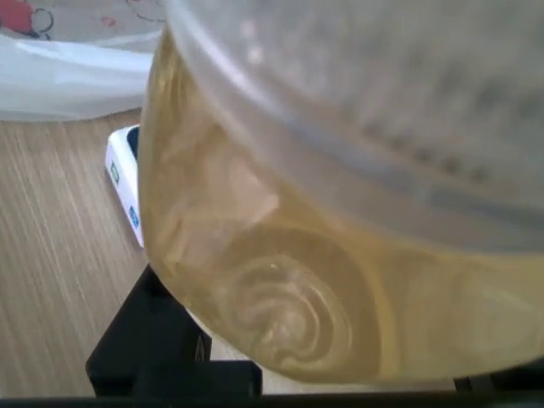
* **the surface at (27, 325) → the surface at (14, 111) length (inches):** 7.3
* **the surface at (27, 328) depth from viewpoint (inches):** 11.2
* **less depth (the surface at (27, 325) vs the surface at (30, 130)):** surface at (27, 325)
* **the surface at (27, 47) depth from viewpoint (inches):** 11.8
* **lens-to-surface at (14, 111) distance (inches):** 13.1
* **3D dist the surface at (27, 47) to the surface at (19, 205) (inches):** 5.1
